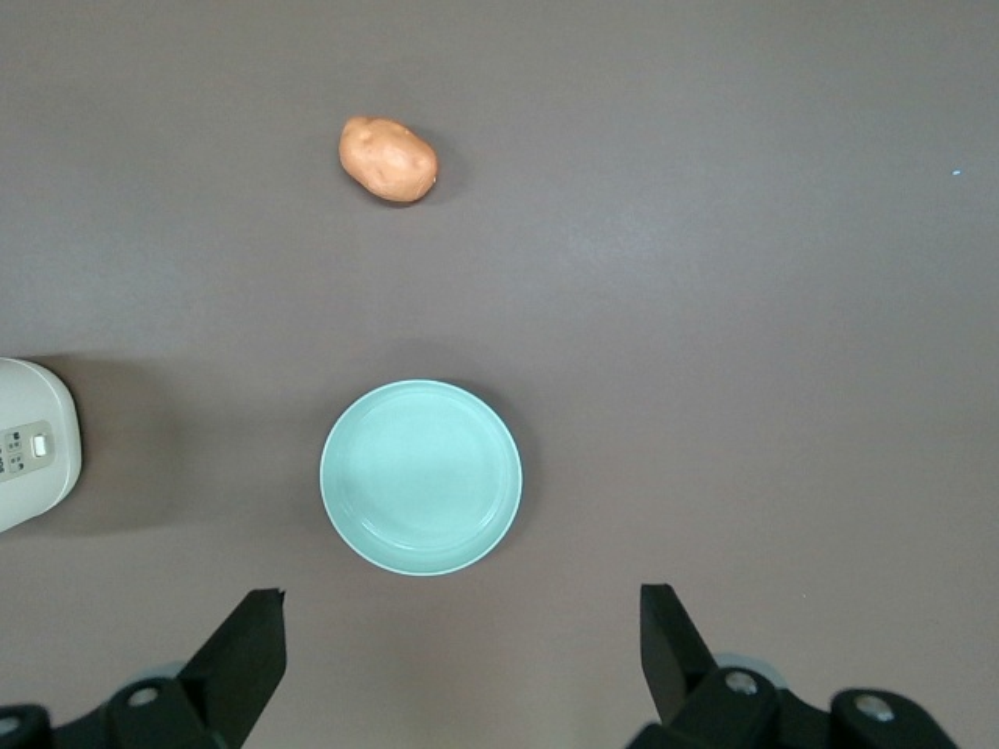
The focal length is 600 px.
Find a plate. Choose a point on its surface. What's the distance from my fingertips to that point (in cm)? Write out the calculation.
Where the fingertips would meet: at (468, 582), depth ~ 15.5 cm
Plate: at (420, 478), depth ~ 61.0 cm
Ahead = object depth - fingertip depth = 61.0 - 15.5 = 45.5 cm
Right of the fingertips ~ -7.7 cm
Down from the fingertips ~ 5.1 cm
Total distance = sqrt(ahead**2 + right**2 + down**2) = sqrt(45.5**2 + (-7.7)**2 + 5.1**2) = 46.4 cm
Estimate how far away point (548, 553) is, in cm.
62.5
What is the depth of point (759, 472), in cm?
61.4
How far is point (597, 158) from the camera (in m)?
0.579
